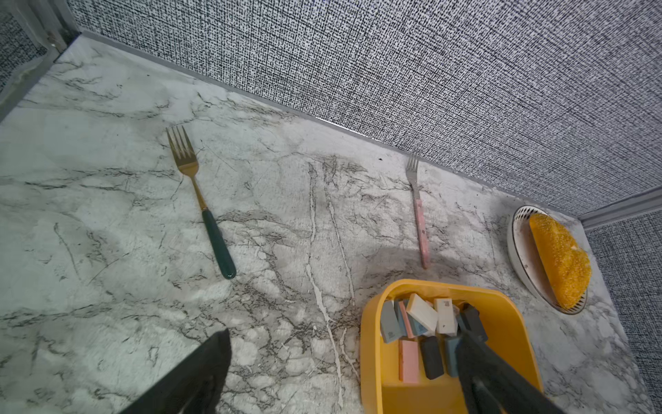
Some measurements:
so is the pink-handled fork at pixel (412,163) left of the tool tip or what
A: No
B: Yes
A
Which of the dark grey eraser at pixel (389,325) or the green-handled fork at pixel (180,144) is nearest the gripper's fingertips?
A: the green-handled fork
B: the dark grey eraser
B
how far forward must the claw go to be level with the pink-handled fork at pixel (412,163)
A: 75.7 cm
B: 18.6 cm
C: 37.5 cm
C
